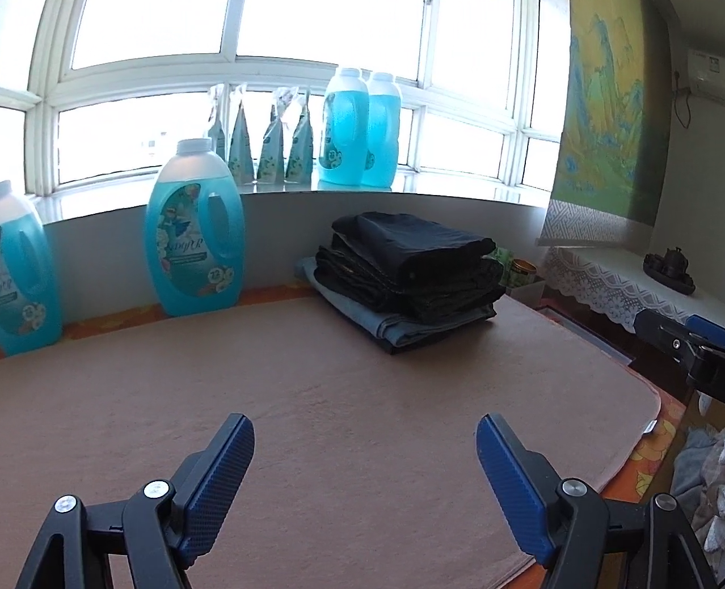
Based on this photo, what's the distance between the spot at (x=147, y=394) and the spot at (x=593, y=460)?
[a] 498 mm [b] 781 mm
a
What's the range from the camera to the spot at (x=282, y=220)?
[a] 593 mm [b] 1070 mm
a
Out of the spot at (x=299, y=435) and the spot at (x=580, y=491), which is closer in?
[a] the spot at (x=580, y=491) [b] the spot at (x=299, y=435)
a
